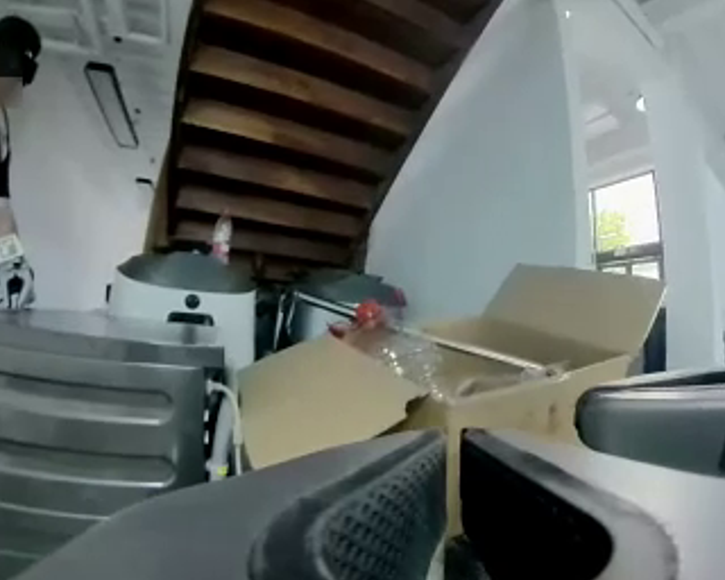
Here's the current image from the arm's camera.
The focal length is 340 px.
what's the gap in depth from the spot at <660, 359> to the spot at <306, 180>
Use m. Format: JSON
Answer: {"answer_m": 0.74}
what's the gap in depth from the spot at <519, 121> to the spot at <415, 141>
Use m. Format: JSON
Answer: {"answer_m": 0.60}
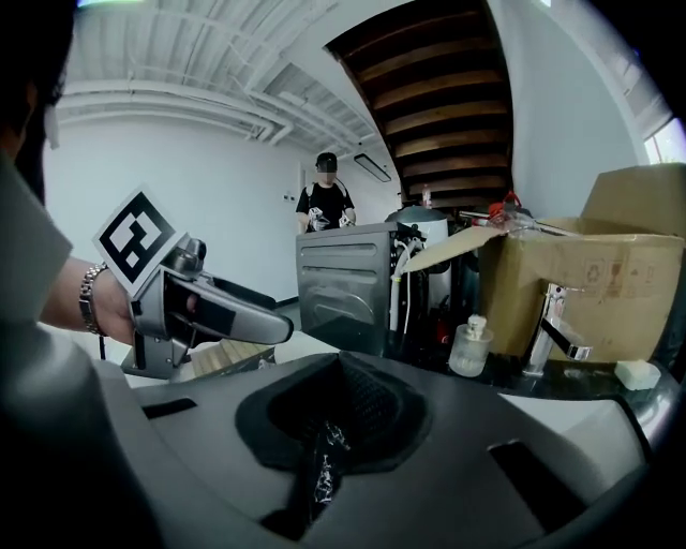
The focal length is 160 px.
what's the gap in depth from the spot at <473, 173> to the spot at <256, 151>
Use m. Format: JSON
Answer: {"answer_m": 0.28}
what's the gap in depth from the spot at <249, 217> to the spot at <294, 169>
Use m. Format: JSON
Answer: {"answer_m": 0.37}
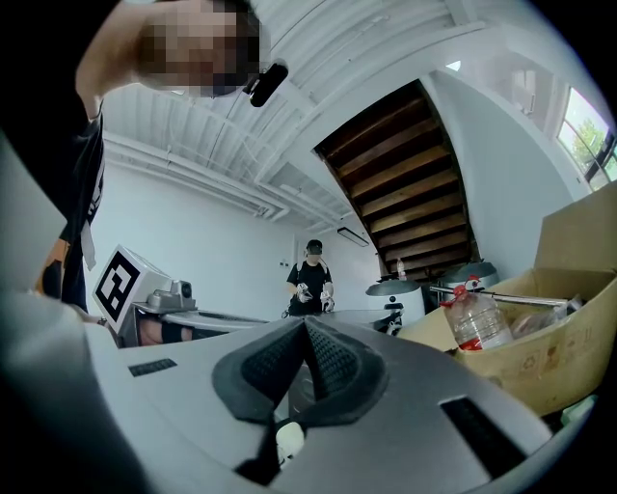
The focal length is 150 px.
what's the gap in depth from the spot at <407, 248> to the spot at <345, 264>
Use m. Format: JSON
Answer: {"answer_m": 1.59}
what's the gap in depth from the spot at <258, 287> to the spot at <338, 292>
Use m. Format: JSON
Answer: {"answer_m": 0.94}
